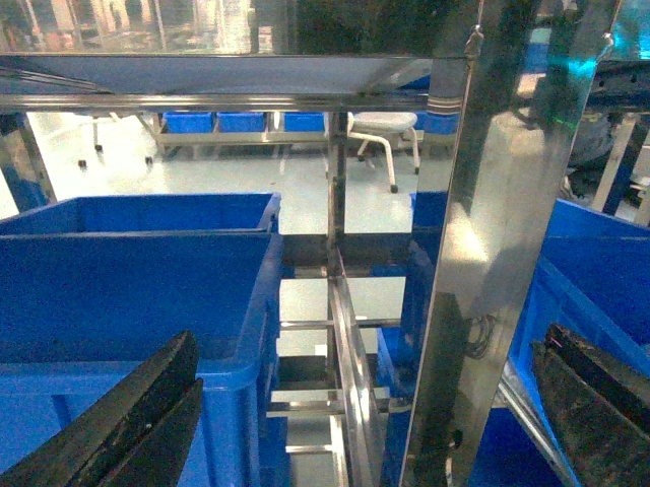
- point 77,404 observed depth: 28.8cm
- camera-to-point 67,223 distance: 88.1cm
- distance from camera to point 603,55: 11.7cm
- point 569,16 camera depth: 10.7cm
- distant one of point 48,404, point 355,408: point 355,408
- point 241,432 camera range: 32.3cm
